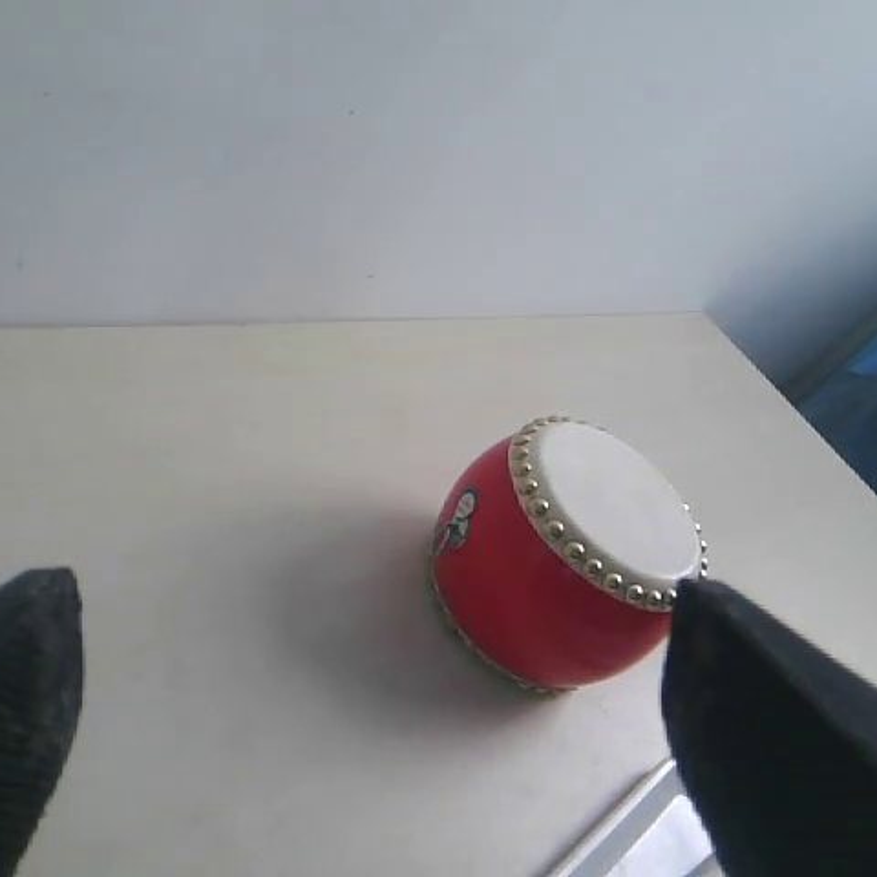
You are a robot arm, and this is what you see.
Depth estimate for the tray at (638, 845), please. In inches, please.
about 18.0 inches
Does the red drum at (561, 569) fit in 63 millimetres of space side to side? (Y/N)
N
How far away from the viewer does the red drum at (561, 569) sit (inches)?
about 17.1 inches
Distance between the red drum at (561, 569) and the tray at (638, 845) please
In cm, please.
about 15.0 centimetres
